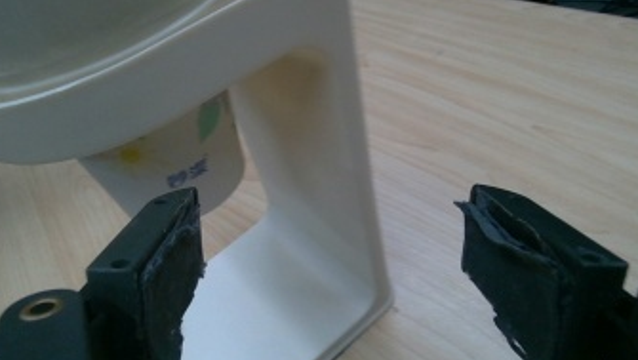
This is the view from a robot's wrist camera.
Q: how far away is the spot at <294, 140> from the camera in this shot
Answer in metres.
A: 0.184
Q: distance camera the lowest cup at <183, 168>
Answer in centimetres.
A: 13.7
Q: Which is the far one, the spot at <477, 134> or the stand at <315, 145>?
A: spot at <477, 134>
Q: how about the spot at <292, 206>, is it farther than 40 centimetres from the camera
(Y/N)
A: N.
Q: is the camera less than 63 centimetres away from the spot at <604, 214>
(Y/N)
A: Y.
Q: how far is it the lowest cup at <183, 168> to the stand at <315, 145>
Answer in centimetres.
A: 5.7
